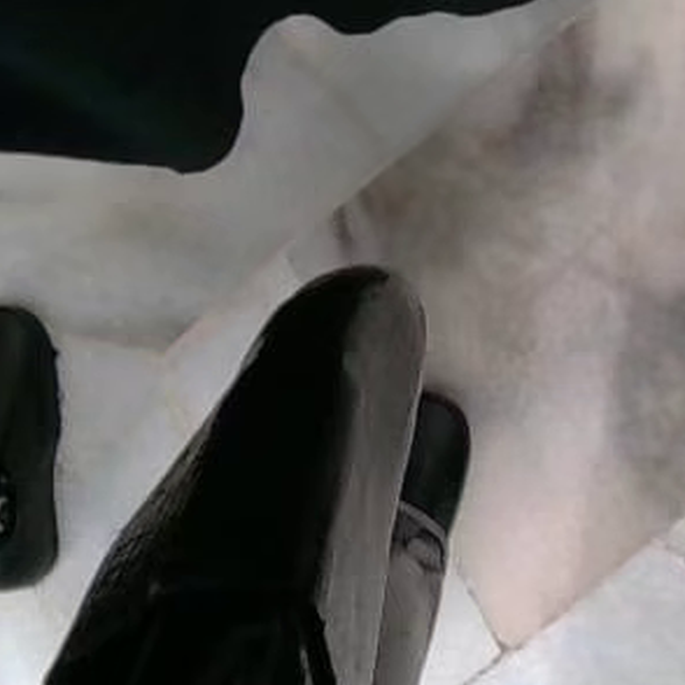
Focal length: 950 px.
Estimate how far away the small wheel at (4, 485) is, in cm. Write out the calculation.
True size: about 18.6 cm
Opposite edges: (4, 308), (4, 588)
Size in the image = 588 - 308 = 280 px
Depth = focal length * true size / size in the image = 950 * 18.6 / 280 = 63.1 cm
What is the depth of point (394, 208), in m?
0.646
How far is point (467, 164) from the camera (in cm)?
64.5
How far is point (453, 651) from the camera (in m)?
0.647
